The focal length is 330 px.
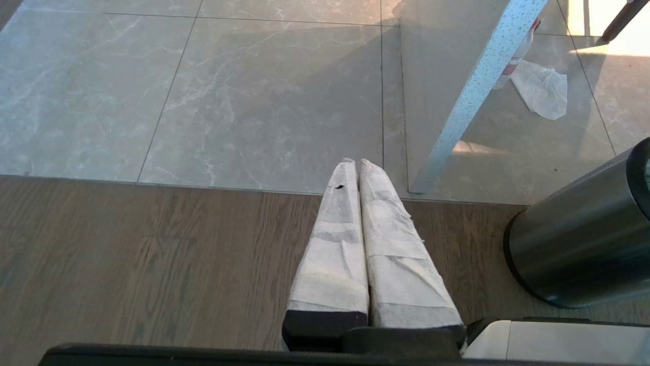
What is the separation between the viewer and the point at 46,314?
67.6cm

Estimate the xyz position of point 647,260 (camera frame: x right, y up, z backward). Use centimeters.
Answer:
(48.1, -10.8, -48.6)

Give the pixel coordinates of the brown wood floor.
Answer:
(152, 254)

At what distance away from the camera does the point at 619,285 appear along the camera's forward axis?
1.787 ft

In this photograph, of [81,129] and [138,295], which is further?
[81,129]

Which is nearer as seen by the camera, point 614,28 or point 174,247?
point 174,247

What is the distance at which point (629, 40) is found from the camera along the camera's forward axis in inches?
41.01

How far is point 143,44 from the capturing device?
3.364 feet

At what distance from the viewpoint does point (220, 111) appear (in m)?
0.911

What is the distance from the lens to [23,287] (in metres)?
0.699

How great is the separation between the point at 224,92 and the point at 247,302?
22.97 inches

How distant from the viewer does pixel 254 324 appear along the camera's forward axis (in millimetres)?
671

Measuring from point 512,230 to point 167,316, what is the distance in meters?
0.766

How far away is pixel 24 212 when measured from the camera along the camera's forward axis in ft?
2.544

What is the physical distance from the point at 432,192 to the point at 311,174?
0.303 m

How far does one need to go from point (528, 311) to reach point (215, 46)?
109.7 cm

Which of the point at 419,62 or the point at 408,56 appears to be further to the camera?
the point at 408,56

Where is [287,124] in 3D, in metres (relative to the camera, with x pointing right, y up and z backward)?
(-0.099, 0.170, -0.893)
